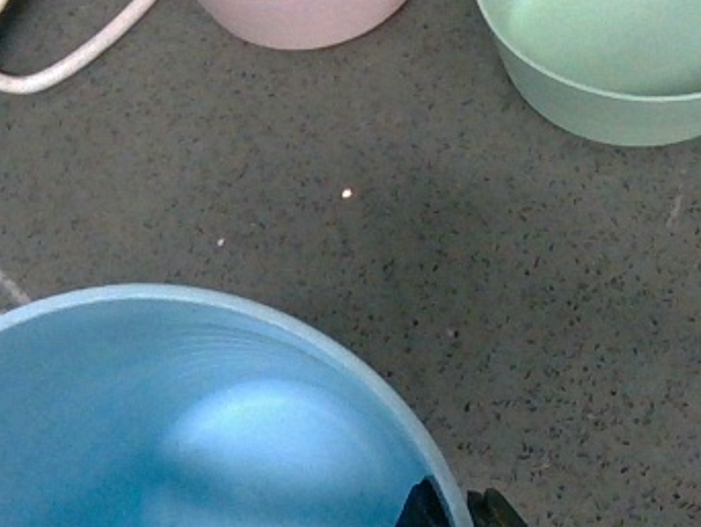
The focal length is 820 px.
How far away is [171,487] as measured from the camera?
15.3cm

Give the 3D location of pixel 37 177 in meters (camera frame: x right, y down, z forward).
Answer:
(-0.124, -0.034, 0.329)

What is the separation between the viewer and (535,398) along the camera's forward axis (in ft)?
0.848

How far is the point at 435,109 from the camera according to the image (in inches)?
12.15

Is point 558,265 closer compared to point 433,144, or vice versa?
point 558,265

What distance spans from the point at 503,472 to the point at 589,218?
0.092 meters

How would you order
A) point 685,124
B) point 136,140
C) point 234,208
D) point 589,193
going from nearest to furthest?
point 685,124 → point 589,193 → point 234,208 → point 136,140

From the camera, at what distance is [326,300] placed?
0.285 metres

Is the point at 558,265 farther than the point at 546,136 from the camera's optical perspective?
No

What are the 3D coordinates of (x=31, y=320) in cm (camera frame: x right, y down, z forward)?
(-3.6, 0.7, 9.2)

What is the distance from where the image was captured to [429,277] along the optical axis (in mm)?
282

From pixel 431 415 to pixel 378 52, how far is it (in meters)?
0.145

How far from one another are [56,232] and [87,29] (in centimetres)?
9.5

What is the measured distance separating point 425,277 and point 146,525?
153mm

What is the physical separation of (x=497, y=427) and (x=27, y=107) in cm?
23.2

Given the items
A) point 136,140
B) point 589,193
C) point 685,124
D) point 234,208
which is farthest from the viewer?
point 136,140

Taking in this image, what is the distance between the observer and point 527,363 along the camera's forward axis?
26.3 cm

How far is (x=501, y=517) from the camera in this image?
0.087 metres

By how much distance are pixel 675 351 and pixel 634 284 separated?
0.026 meters

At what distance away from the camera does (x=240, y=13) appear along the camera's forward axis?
0.303m

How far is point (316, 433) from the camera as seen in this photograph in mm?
151

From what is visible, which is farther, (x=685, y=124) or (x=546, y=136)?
(x=546, y=136)

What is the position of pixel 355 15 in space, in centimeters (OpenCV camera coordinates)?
(0.2, -9.1, 30.8)
